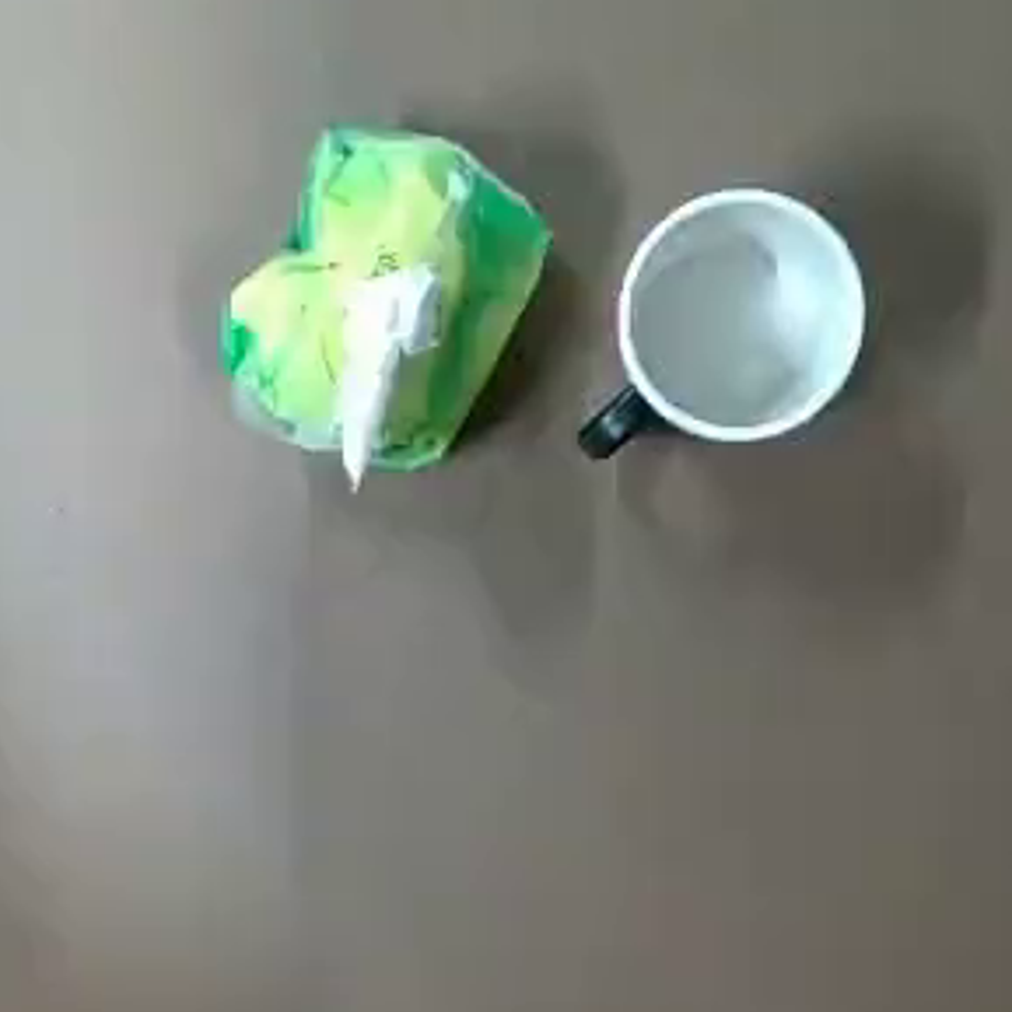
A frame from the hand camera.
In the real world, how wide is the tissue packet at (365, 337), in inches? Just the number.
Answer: 3.9
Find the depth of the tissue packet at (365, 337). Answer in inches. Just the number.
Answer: 20.7
